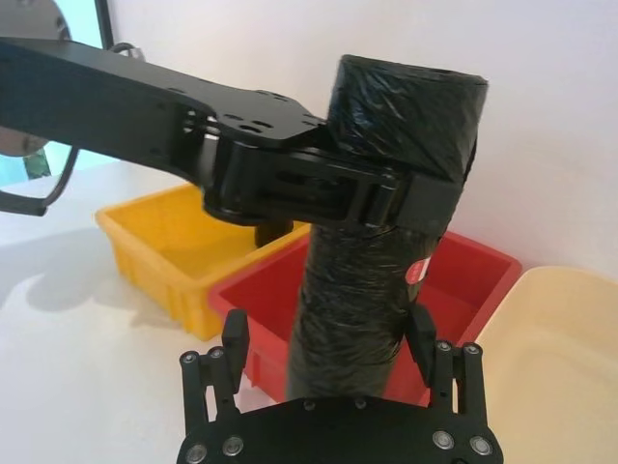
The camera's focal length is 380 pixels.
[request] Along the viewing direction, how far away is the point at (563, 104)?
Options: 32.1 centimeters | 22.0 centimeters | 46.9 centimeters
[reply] 32.1 centimeters
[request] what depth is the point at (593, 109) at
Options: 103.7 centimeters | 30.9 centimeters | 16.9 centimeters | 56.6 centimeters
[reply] 30.9 centimeters
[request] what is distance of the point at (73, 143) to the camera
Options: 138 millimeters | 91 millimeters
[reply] 138 millimeters
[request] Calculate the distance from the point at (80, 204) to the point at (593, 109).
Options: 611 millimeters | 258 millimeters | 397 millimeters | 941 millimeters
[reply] 611 millimeters
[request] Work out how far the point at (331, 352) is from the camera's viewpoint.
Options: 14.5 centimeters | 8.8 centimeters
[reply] 14.5 centimeters
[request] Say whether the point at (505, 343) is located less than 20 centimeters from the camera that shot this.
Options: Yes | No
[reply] No
